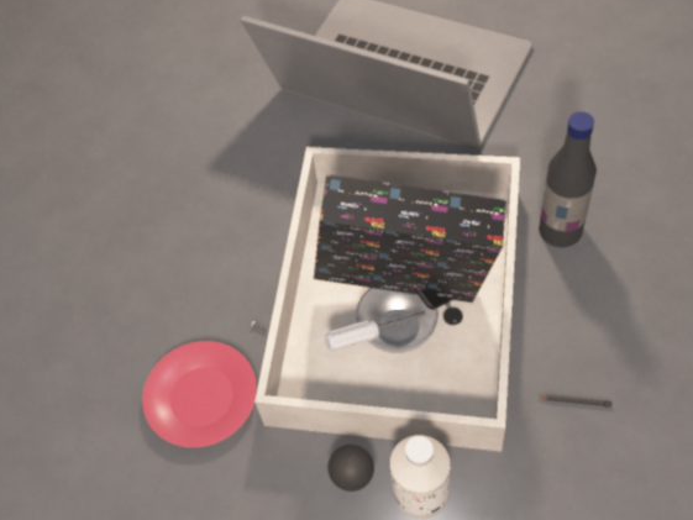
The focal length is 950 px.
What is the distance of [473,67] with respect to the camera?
150.2 centimetres

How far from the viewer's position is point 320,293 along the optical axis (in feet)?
4.306

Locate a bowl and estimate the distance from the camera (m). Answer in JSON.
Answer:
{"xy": [394, 309], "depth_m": 1.284}

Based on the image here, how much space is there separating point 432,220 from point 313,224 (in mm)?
319

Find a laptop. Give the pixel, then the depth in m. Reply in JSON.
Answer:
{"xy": [397, 80], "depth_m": 1.302}

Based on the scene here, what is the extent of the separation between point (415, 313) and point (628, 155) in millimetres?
407

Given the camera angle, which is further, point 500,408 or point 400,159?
point 400,159

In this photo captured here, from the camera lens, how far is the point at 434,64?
151.1 centimetres

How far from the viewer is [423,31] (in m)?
1.554

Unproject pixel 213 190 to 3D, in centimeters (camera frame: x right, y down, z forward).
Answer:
(-20.3, -10.5, 142.9)

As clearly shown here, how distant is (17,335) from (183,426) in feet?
0.969

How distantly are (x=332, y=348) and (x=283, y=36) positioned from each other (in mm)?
448

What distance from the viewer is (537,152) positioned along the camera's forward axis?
141.6 centimetres

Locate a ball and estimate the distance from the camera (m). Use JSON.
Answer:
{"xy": [351, 467], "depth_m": 1.120}

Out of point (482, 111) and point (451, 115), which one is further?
point (482, 111)

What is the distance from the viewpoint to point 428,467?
104.4 centimetres

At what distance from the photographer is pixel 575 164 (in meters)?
1.188

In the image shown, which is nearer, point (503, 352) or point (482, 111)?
point (503, 352)

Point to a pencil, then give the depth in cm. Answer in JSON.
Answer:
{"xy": [576, 400], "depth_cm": 119.4}

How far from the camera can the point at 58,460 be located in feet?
3.978

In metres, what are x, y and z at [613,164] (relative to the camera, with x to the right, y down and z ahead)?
(0.386, -0.138, 1.392)
